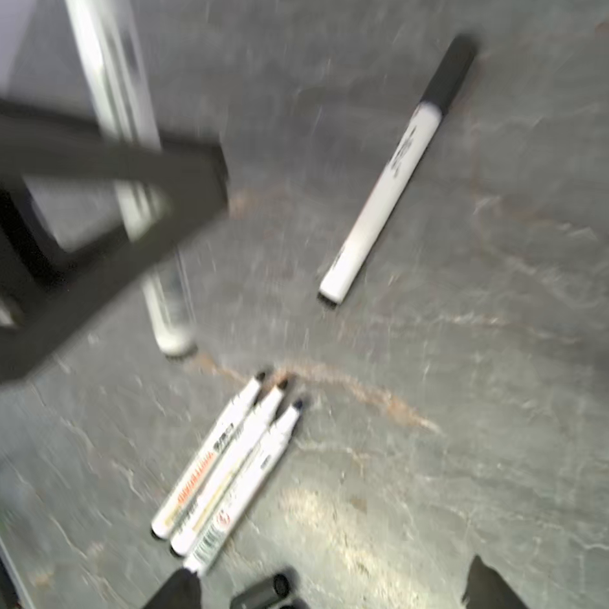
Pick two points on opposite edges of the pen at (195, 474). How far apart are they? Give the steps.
Real span ≈ 12.1 cm
Edges: (155, 537), (261, 371)
Span in pixels = √((261 − 155)² + (537 − 371)²) = 197 px
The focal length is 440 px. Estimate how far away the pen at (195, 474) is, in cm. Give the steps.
Distance = focal length × real span ÷ span in pixels = 440 × 12.1 ÷ 197 = 27.0 cm
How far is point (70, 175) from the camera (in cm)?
10.5
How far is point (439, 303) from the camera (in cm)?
21.0
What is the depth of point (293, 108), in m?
0.269
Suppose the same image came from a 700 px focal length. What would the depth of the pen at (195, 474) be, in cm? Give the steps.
Distance = focal length × real span ÷ span in pixels = 700 × 12.1 ÷ 197 = 43.0 cm
